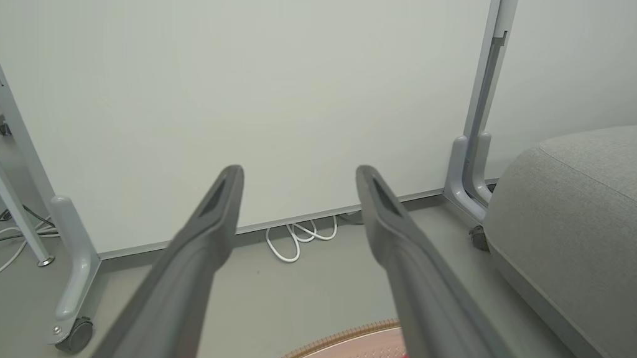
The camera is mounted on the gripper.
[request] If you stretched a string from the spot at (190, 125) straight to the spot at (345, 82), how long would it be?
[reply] 13.3 inches
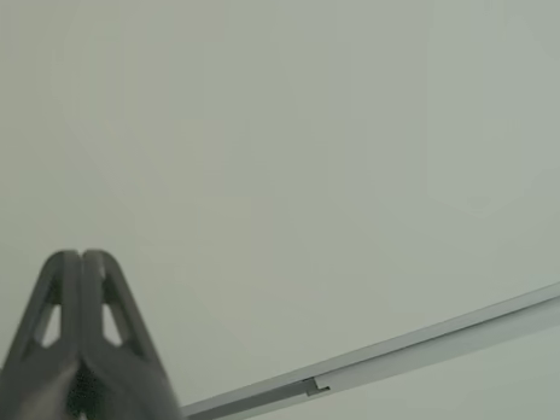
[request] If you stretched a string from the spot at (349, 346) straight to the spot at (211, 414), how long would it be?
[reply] 9.6 inches
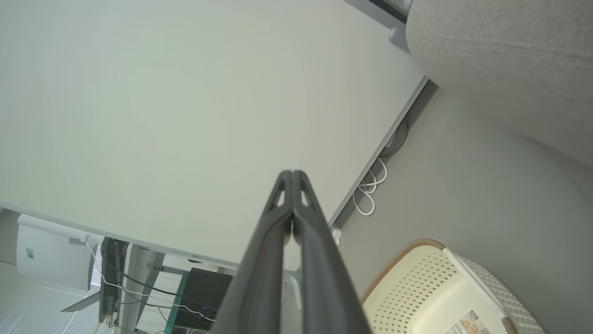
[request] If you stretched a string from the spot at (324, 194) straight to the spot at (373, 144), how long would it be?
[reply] 9.5 inches
